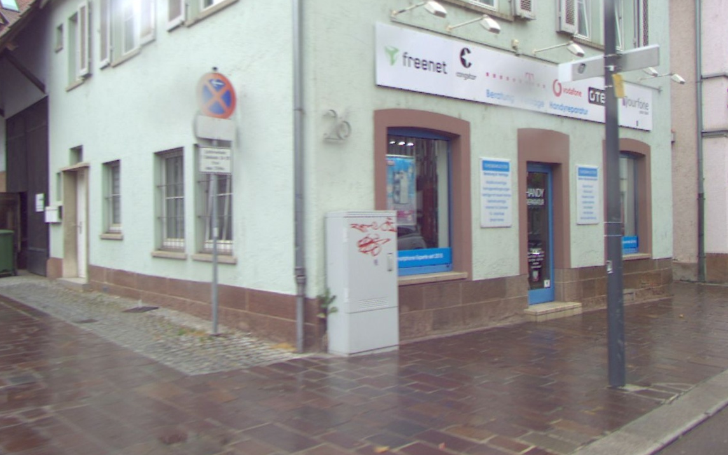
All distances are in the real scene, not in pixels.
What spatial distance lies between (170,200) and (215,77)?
273 cm

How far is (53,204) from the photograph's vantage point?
13.0 meters

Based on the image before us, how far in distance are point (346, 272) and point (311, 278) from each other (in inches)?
17.8

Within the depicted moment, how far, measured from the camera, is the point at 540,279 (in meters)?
11.6

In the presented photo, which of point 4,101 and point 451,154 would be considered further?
point 4,101

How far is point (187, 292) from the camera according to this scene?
28.6ft

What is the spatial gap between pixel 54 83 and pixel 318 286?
30.8ft

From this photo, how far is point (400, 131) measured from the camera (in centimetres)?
779

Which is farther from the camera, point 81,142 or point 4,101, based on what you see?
point 4,101

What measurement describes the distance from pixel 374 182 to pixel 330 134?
82cm

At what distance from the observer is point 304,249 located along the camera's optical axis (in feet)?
22.2

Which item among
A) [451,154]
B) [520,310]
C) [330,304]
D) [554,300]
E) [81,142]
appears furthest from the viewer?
[81,142]

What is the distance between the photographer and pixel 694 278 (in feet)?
52.2

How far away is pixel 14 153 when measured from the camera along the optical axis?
1529 centimetres

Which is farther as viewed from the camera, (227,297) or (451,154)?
(451,154)

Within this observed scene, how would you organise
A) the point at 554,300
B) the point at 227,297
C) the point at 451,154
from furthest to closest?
1. the point at 554,300
2. the point at 451,154
3. the point at 227,297

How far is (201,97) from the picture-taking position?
7.26m

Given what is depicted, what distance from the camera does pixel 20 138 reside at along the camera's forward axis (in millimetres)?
14848

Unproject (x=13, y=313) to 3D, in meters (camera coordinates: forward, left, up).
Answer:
(8.70, 5.15, -1.24)

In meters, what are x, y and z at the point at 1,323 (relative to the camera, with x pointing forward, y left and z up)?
(8.02, 4.92, -1.27)

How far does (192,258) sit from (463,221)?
365 centimetres

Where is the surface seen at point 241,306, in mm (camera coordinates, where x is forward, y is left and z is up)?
(7743, 1528, -947)

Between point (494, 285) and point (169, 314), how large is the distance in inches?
175
